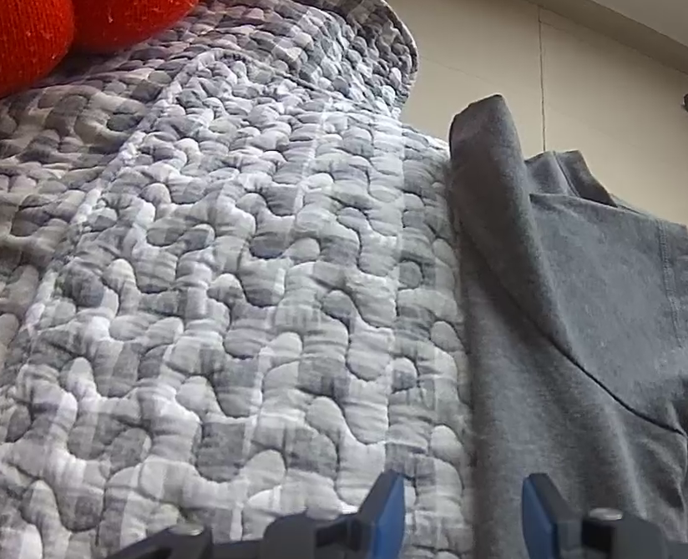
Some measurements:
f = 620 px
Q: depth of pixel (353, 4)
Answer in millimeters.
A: 536
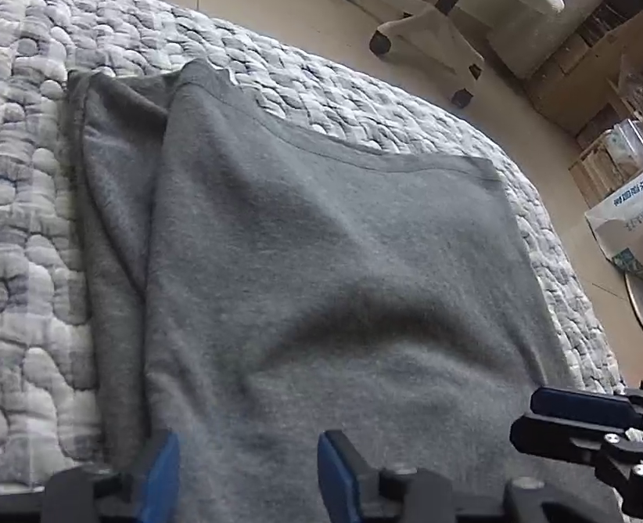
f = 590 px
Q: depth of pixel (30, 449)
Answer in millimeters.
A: 163
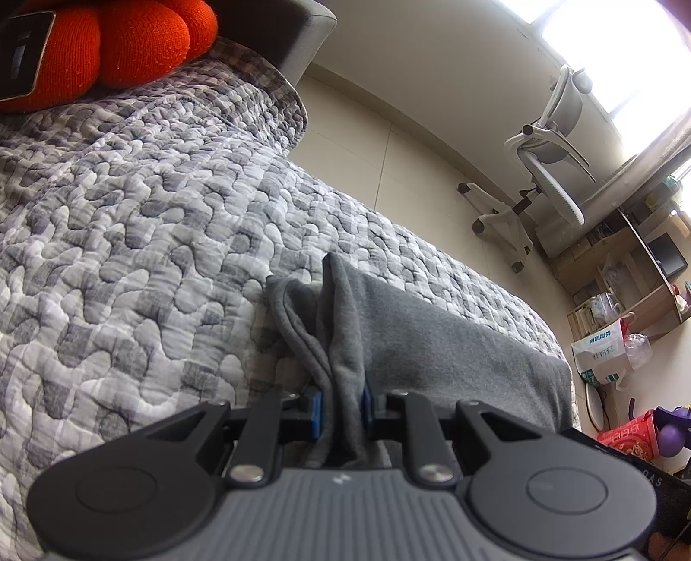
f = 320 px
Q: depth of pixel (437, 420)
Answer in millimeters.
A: 82
